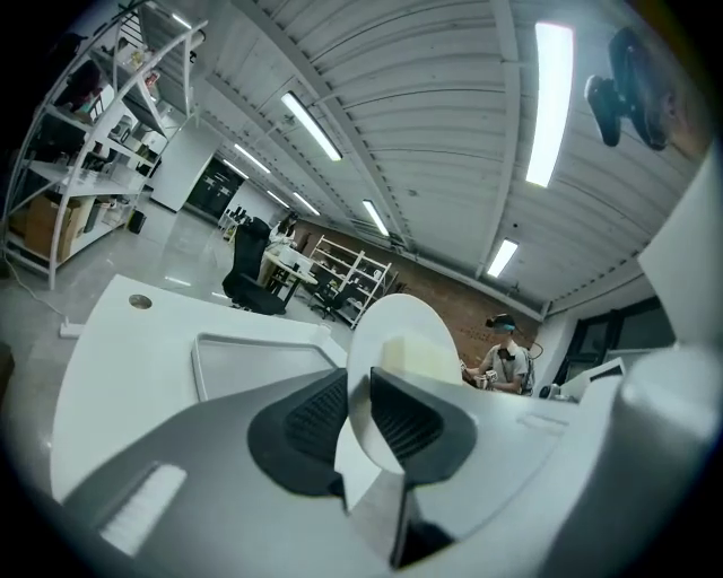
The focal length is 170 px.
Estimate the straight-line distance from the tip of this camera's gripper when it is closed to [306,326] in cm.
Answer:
68.3

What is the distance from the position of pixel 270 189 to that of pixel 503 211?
5.644 meters

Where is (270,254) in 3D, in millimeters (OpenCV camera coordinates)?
(-1354, -496, 2406)

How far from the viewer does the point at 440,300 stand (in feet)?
13.281

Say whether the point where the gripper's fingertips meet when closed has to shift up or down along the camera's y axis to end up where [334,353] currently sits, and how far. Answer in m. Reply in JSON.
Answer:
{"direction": "down", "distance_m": 0.209}

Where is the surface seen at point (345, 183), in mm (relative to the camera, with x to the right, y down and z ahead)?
(-313, -2292, 3415)

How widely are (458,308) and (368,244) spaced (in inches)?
125.01

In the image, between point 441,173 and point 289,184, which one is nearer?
point 441,173

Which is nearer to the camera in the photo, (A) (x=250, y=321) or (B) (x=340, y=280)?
(A) (x=250, y=321)

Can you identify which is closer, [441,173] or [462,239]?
[441,173]

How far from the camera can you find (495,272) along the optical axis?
2504 mm

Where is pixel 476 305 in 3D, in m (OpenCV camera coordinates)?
(2.836, 0.449, 3.651)

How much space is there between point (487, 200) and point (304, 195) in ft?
15.627

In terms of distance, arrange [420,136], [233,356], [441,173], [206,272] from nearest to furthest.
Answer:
1. [233,356]
2. [420,136]
3. [441,173]
4. [206,272]

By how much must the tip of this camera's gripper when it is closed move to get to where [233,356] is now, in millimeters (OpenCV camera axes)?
(-274, 93, 187)

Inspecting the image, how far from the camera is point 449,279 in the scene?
4.085m

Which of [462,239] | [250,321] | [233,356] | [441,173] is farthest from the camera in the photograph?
[462,239]

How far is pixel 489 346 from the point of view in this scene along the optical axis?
10.693 feet

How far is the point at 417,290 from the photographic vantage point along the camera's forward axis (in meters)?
4.331

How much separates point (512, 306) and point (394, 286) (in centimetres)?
296.2

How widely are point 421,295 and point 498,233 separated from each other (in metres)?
2.460

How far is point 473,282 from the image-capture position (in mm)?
3525

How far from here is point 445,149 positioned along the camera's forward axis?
145.6 cm

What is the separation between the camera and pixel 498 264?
2.252 meters

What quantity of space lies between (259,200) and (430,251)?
5.226 m

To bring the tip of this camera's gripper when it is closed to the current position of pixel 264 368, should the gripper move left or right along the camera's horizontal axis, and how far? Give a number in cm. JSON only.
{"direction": "left", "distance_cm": 22.0}

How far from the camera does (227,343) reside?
0.314 metres
